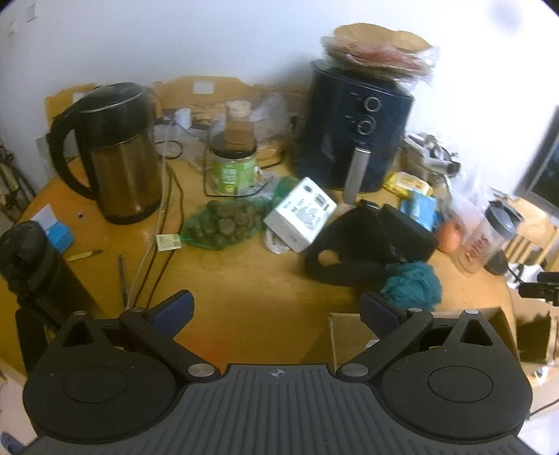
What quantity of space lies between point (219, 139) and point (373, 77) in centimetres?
32.9

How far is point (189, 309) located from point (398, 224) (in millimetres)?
337

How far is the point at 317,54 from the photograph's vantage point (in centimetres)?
67.4

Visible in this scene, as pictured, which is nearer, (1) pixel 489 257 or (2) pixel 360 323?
(2) pixel 360 323

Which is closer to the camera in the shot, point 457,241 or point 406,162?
point 457,241

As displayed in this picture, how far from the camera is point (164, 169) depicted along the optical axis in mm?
578

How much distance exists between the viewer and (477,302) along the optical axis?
42.8 centimetres

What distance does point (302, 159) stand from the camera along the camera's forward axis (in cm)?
58.0

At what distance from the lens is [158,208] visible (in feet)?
1.622

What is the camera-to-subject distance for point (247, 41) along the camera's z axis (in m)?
0.654

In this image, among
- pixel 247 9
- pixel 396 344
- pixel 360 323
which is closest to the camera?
pixel 396 344

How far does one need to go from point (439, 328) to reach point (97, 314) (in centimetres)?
34.7

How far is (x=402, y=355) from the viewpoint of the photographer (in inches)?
2.61

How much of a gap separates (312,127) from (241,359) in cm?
45.6

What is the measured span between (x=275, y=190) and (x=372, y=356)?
0.478 meters

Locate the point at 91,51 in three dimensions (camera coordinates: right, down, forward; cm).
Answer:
(-71.8, -69.2, 61.4)

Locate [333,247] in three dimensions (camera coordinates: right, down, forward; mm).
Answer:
(101, 29, 460)

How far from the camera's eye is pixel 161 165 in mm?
590

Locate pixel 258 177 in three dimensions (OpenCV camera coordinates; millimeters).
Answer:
(-43, -124, 583)

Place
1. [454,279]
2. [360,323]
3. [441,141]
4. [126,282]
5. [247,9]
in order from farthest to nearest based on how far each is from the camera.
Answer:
[441,141], [247,9], [454,279], [126,282], [360,323]

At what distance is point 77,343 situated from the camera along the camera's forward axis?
6.5 centimetres

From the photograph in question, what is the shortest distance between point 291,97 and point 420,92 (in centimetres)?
46.1

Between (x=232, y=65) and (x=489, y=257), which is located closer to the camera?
(x=489, y=257)
